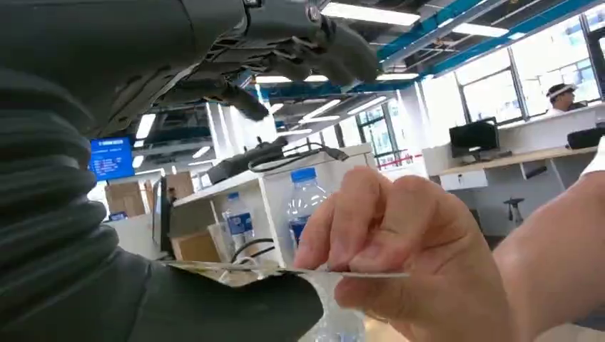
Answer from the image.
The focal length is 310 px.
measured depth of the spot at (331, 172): 43.9 cm
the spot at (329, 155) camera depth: 44.2 cm
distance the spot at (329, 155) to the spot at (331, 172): 2.4 cm
